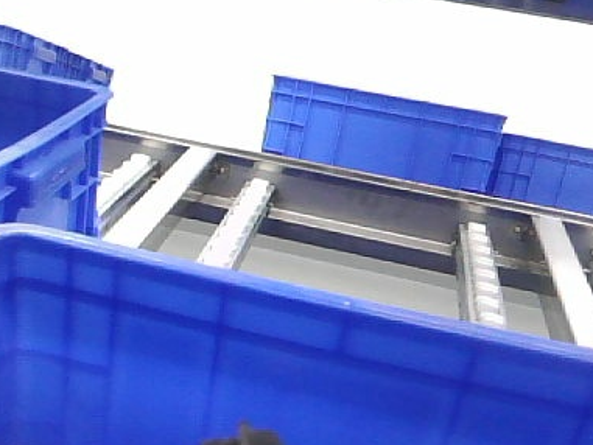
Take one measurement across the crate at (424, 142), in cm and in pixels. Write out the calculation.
True size ≈ 34.1 cm
Edges: (268, 113), (496, 155)
Size in pixels = sqrt((496 - 268)^2 + (155 - 113)^2) = 232 px
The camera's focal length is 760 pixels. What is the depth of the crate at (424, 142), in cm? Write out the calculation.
Depth = focal length * true size / size in pixels = 760 * 34.1 / 232 = 111.7 cm
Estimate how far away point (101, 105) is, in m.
0.653
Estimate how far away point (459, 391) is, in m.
0.406
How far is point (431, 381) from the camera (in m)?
0.406
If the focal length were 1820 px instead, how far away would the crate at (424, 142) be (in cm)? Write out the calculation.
Depth = focal length * true size / size in pixels = 1820 * 34.1 / 232 = 267.5 cm
